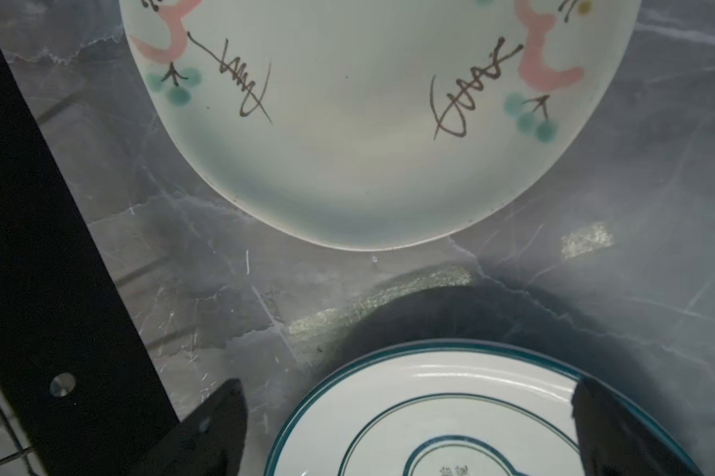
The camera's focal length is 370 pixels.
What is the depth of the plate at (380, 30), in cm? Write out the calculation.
Physical size ≈ 18.7 cm
Edges: (135, 61), (619, 61)
Size in the image = 619 - 135 = 484 px
Distance = focal length * physical size / size in the image = 370 * 18.7 / 484 = 14.3 cm
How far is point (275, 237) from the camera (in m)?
0.18
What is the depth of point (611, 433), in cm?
7.7
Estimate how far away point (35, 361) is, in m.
0.15
